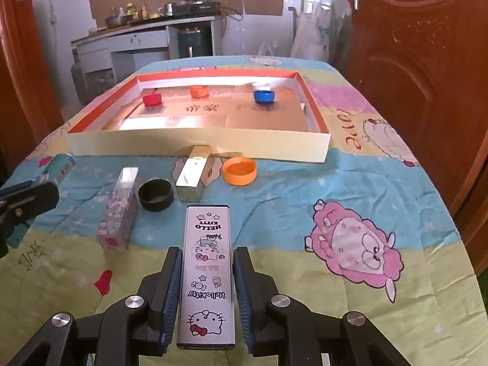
Operator: How much is the width of the floral lighter located at (117, 214), in inches? Return JSON.
Robot: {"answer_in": 0.9}
Operator: Guess how far the floral lighter located at (117, 214) is from the lens. Answer in inches. Return JSON.
Robot: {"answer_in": 7.0}
Operator: Out of the white Hello Kitty lighter located at (208, 271) and the cartoon quilt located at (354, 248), which one is the farther away? Return JSON.
Robot: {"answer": "cartoon quilt"}
